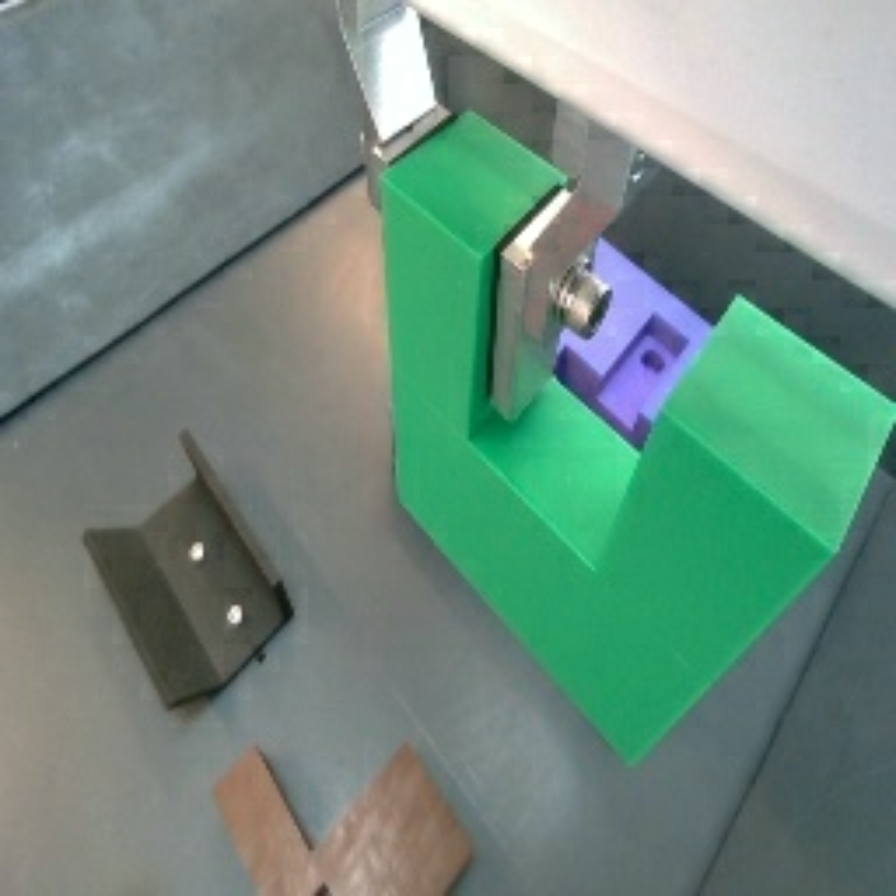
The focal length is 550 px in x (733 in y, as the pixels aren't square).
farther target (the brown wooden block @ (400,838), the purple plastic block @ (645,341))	The purple plastic block.
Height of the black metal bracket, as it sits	4.8 cm.
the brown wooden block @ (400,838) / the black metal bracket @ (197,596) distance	19.1 cm.
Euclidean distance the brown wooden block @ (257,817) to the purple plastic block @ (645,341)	38.9 cm.
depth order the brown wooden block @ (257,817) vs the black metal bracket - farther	The black metal bracket.
